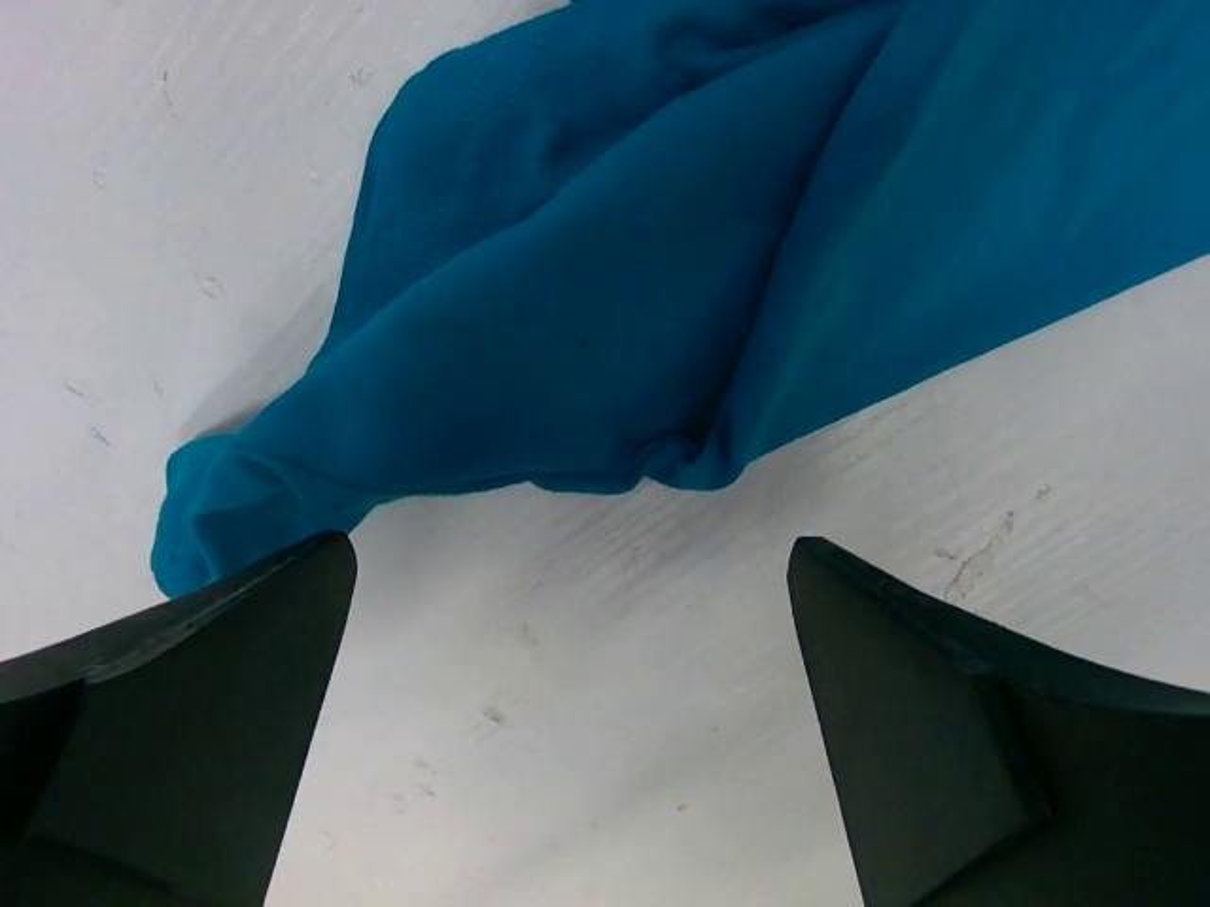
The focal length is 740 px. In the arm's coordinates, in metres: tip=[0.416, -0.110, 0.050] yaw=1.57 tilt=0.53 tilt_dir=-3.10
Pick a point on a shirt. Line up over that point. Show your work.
Shirt: pixel (624, 303)
Where the gripper would land: (577, 497)
Offset right in the picture ≈ 0.010 m
Offset up in the picture ≈ 0.048 m
Picture right, in the arm's axes = (cos(yaw), sin(yaw)) = (cos(1.57), sin(1.57)) = (0.001, 1.000)
Picture up, in the arm's axes = (-sin(yaw), cos(yaw)) = (-1.000, 0.001)
Move = offset right · picture right + offset up · picture up = 0.010 · (0.001, 1.000) + 0.048 · (-1.000, 0.001) = (-0.048, 0.010) m
Goal = tip + move = (0.416, -0.110) + (-0.048, 0.010) = (0.368, -0.100) m
Length of the move = √((-0.048)² + 0.010²) = 0.049 m
Lined up to begin with (within 0.02 m)? 0.049 ≥ 0.02, so no
